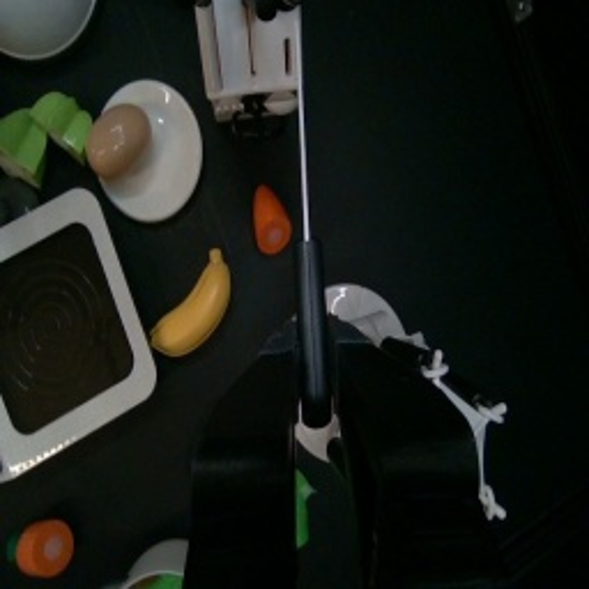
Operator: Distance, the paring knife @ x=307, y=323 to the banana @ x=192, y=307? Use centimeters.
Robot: 22.9 centimeters
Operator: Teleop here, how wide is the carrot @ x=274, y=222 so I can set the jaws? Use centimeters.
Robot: 3.2 centimeters
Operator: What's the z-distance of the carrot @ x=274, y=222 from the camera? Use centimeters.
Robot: 33.4 centimeters
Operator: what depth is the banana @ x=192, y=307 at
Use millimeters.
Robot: 325 millimeters
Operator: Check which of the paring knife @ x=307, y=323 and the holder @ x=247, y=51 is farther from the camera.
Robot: The holder
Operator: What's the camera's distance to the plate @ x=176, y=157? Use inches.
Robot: 13.4 inches
